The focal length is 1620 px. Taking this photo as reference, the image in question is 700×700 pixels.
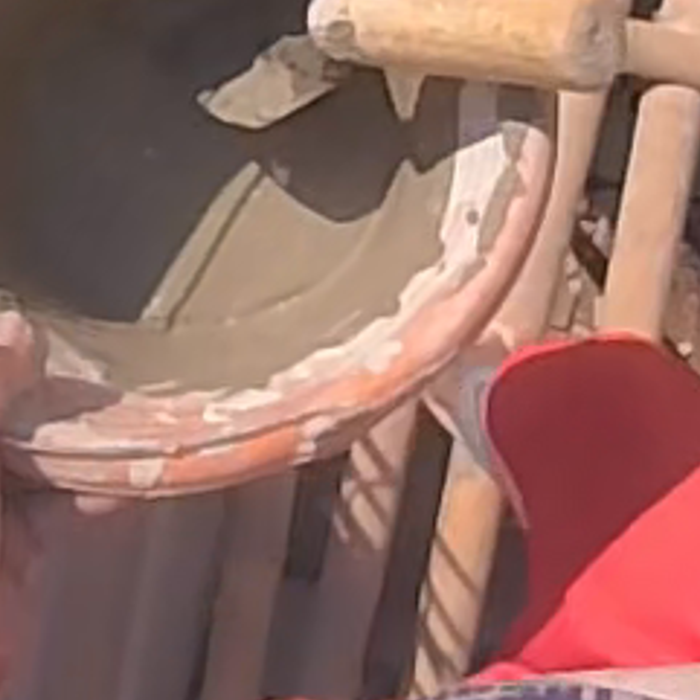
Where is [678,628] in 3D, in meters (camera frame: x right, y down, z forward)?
(0.127, 0.107, 0.630)

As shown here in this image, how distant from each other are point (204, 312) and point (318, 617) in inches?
29.38

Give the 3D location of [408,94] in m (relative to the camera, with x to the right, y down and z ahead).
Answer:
(0.024, -0.108, 0.678)

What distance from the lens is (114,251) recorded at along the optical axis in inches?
28.04

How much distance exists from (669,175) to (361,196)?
27.49 inches

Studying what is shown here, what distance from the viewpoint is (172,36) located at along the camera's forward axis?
27.64 inches

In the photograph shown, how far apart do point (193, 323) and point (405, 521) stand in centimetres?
70.6

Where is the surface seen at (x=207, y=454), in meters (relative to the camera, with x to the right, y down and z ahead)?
(-0.048, 0.035, 0.558)

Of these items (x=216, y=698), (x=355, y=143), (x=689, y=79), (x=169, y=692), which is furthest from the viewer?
(x=169, y=692)

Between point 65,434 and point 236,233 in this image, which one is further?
point 236,233

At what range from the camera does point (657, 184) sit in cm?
135.1

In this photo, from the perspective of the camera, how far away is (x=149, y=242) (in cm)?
71.8

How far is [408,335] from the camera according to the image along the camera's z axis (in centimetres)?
56.4

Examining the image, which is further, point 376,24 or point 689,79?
point 689,79

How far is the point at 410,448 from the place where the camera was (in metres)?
1.389

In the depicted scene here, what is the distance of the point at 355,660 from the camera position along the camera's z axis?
1.420 m

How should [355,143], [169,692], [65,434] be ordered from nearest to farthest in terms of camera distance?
[65,434], [355,143], [169,692]

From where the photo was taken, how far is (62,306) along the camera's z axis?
69.9 cm

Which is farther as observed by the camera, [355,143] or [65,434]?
[355,143]

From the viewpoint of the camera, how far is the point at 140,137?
709 millimetres

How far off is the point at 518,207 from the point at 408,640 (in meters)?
0.897

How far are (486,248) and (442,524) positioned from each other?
84.9 centimetres

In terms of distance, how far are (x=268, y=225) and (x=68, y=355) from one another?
0.117m
